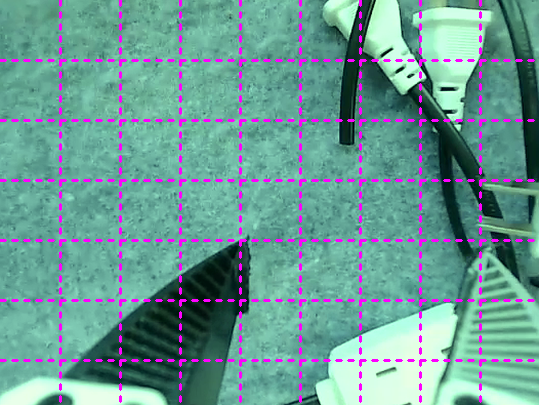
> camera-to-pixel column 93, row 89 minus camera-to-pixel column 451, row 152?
Estimated 2.7 cm.
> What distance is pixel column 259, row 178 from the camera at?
Its depth is about 17.1 cm.
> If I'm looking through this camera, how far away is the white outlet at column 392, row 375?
The camera is 15.0 cm from the white outlet at column 392, row 375.
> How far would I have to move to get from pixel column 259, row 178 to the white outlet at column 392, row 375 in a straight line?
~8.0 cm
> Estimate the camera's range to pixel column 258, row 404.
Roughly 17.7 cm.
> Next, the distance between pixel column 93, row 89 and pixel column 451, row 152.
13.5 cm or so.
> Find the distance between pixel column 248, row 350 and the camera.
17.6 cm from the camera.
